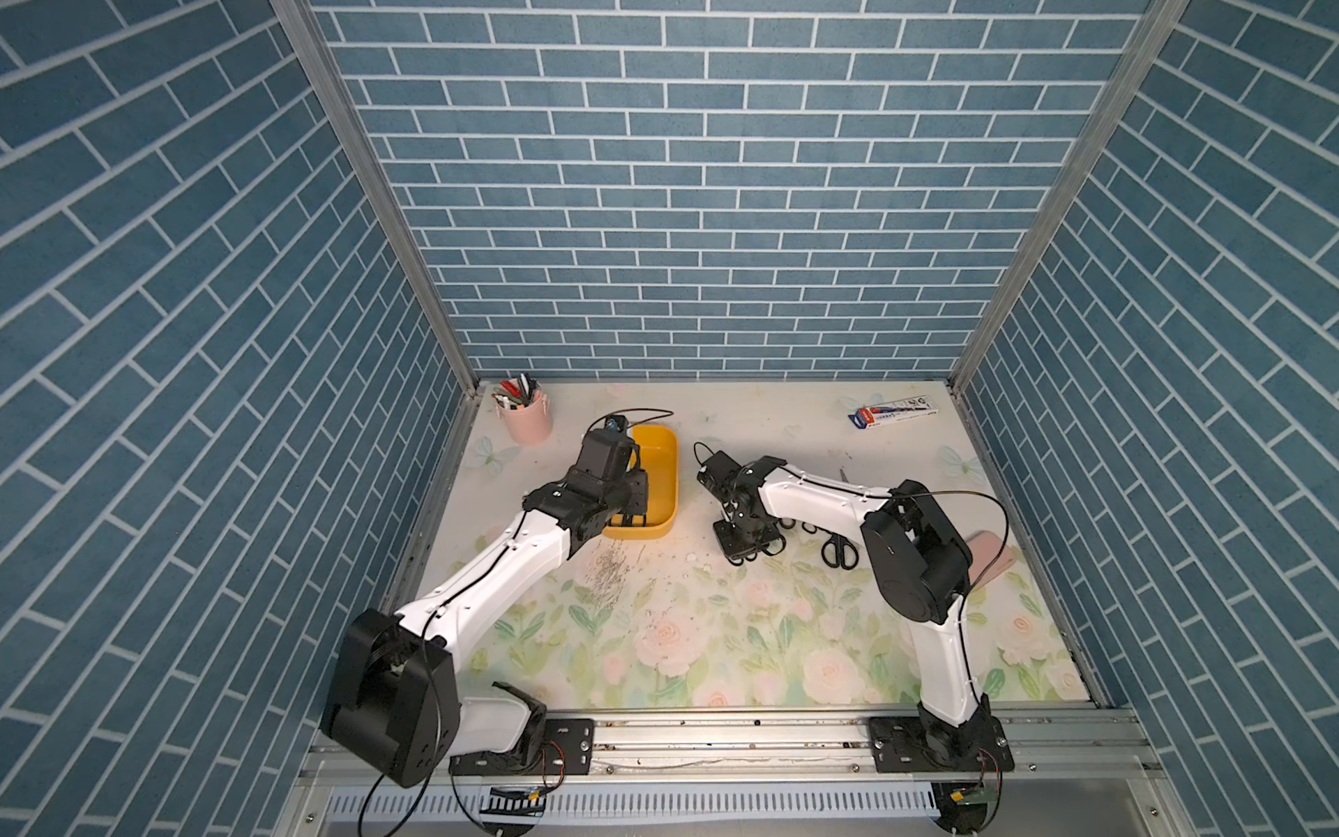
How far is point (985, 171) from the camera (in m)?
0.893
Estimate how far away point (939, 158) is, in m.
0.877
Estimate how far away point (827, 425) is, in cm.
115.6
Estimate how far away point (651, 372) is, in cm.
126.5
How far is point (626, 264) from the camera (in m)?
1.030
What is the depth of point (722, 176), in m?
0.894
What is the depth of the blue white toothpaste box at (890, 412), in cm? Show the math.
Actual size: about 19.5 cm
Edges: (850, 420), (931, 403)
Size in the image = sqrt((931 - 850)^2 + (420 - 403)^2) = 83 px
Focal length: about 510 px
Distance = focal length * actual size / size in the image = 510 * 19.5 / 83 = 119.8 cm
